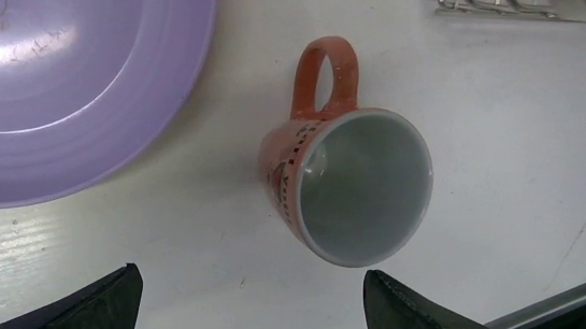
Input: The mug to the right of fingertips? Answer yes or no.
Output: Yes
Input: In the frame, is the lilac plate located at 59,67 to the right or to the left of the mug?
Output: Left
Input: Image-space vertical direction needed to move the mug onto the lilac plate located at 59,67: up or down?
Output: Up
